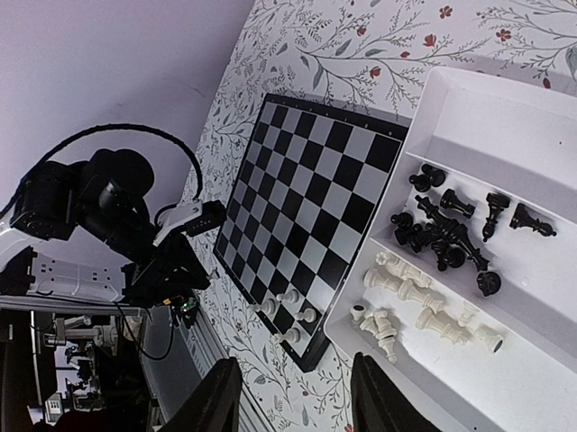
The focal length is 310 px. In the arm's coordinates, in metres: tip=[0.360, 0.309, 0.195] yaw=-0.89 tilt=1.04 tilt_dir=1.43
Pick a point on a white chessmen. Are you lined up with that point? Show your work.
White chessmen: at (427, 319)
Spot straight below the gripper: (466, 312)
Gap right in the image ≈ -0.031 m
Gap up in the image ≈ -0.003 m
Image right, in the arm's axes = (cos(yaw), sin(yaw)) = (cos(-0.89), sin(-0.89)) = (0.629, -0.777)
Image up, in the arm's axes = (-sin(yaw), cos(yaw)) = (0.777, 0.629)
Move = gap right × image right + gap up × image up = -0.031 × (0.629, -0.777) + (-0.003) × (0.777, 0.629) = (-0.022, 0.022) m
New position = tip + move = (0.360, 0.309) + (-0.022, 0.022) = (0.338, 0.331) m
Distance to move = √((-0.022)² + 0.022²) = 0.031 m
Lined up (within 0.02 m)? 0.031 ≥ 0.02, so no
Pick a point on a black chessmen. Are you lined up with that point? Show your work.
Black chessmen: at (521, 220)
Spot straight below the gripper: (466, 312)
Gap right in the image ≈ 0.053 m
Gap up in the image ≈ 0.064 m
Image right, in the arm's axes = (cos(yaw), sin(yaw)) = (cos(-0.89), sin(-0.89)) = (0.629, -0.777)
Image up, in the arm's axes = (-sin(yaw), cos(yaw)) = (0.777, 0.629)
Move = gap right × image right + gap up × image up = 0.053 × (0.629, -0.777) + 0.064 × (0.777, 0.629) = (0.083, -0.001) m
New position = tip + move = (0.360, 0.309) + (0.083, -0.001) = (0.443, 0.308) m
Distance to move = √(0.083² + (-0.001)²) = 0.083 m
Lined up (within 0.02 m)? 0.083 ≥ 0.02, so no
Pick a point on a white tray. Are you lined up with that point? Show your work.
White tray: at (499, 134)
Spot straight below the gripper: (466, 312)
Gap right in the image ≈ 0.050 m
Gap up in the image ≈ 0.136 m
Image right, in the arm's axes = (cos(yaw), sin(yaw)) = (cos(-0.89), sin(-0.89)) = (0.629, -0.777)
Image up, in the arm's axes = (-sin(yaw), cos(yaw)) = (0.777, 0.629)
Move = gap right × image right + gap up × image up = 0.050 × (0.629, -0.777) + 0.136 × (0.777, 0.629) = (0.137, 0.047) m
New position = tip + move = (0.360, 0.309) + (0.137, 0.047) = (0.497, 0.356) m
Distance to move = √(0.137² + 0.047²) = 0.145 m
Lined up (within 0.02 m)? 0.145 ≥ 0.02, so no
